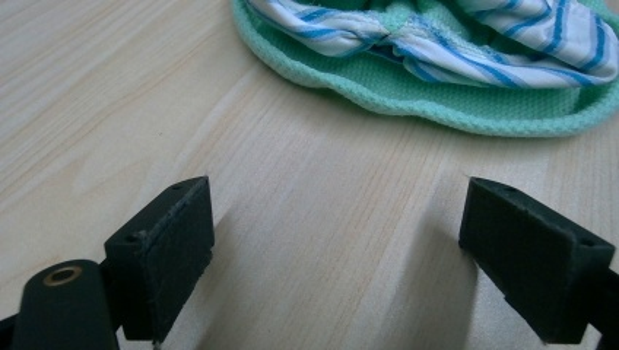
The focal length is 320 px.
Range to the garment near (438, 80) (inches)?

5.0 in.

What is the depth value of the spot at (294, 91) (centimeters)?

13.3 cm.

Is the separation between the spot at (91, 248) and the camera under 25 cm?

Yes.

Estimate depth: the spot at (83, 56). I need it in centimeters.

14.3 cm.

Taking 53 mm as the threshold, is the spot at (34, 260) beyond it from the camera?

Yes.

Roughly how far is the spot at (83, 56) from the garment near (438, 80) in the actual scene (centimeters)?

15.6 cm.

